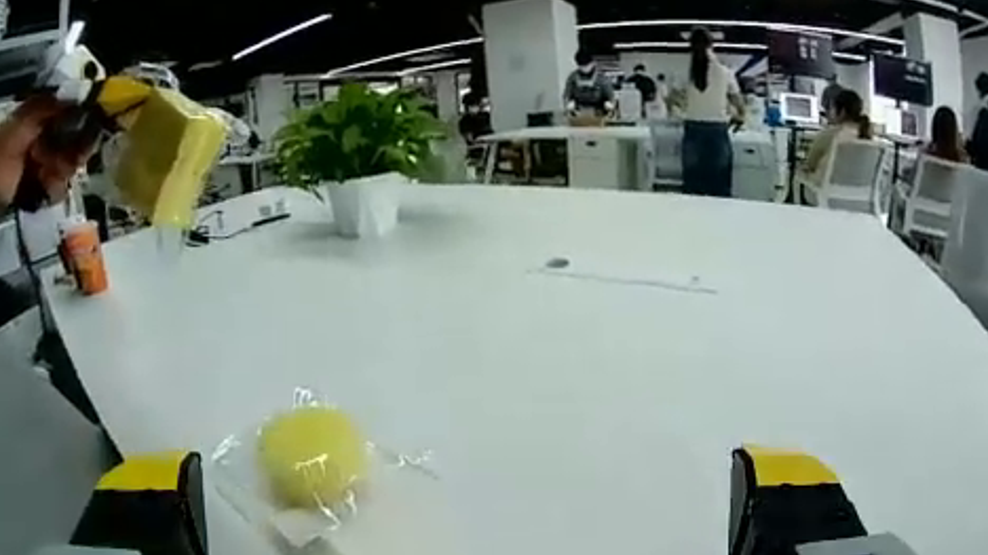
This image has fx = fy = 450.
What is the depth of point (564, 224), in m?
0.871
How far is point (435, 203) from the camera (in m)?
1.171
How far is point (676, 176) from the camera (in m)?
2.795
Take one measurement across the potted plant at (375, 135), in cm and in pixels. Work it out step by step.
Actual span ≈ 27.4 cm
Edges: (323, 193), (413, 95)
Apparent span = sqrt((413 - 323)^2 + (193 - 95)^2) = 133 px
